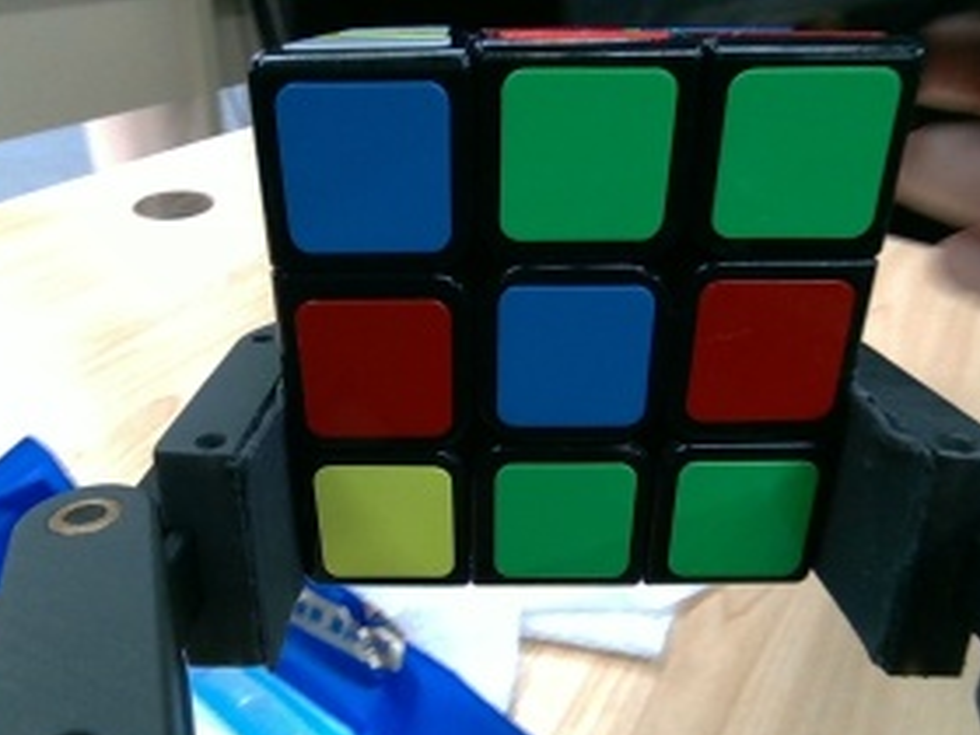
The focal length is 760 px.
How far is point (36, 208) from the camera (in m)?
0.45
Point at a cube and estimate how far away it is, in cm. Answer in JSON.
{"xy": [582, 316], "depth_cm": 7.9}
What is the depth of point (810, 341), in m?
0.08
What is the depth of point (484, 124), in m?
0.07
